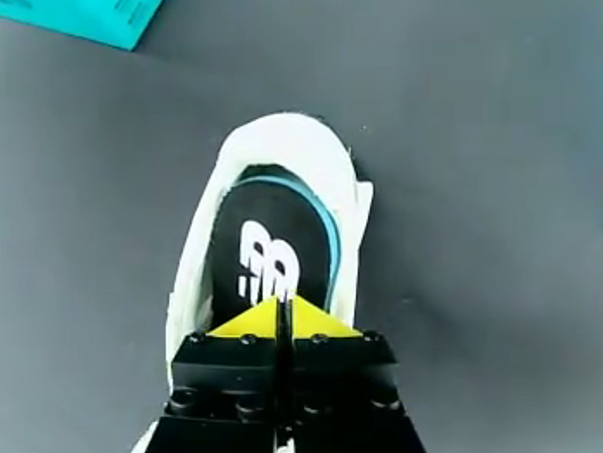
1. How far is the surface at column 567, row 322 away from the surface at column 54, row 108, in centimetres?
About 45.3 centimetres.
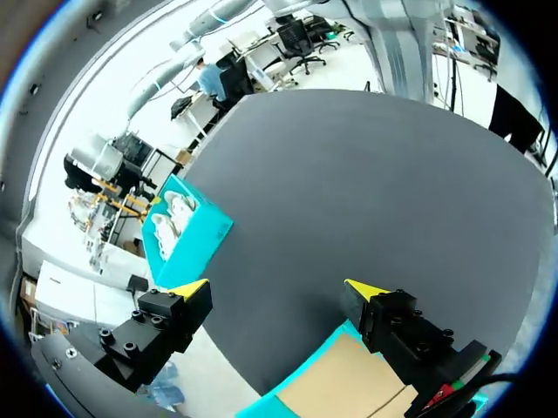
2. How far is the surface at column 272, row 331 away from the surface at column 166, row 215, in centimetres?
About 59.4 centimetres.
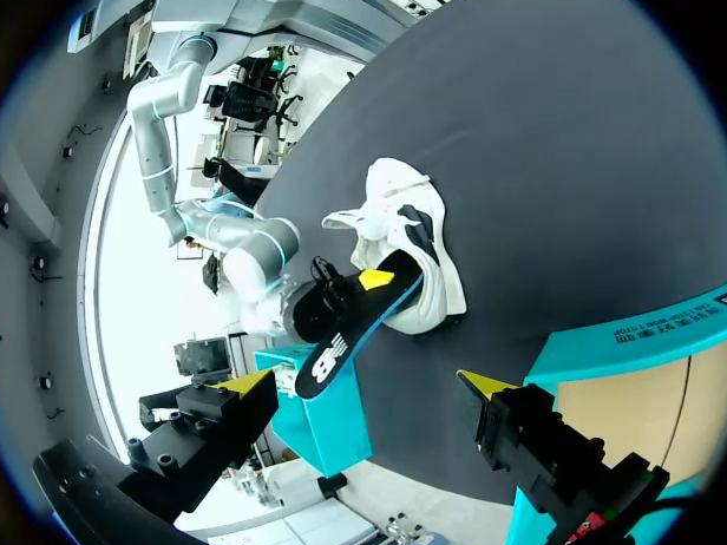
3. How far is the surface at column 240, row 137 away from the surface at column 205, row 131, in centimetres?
About 65.0 centimetres.
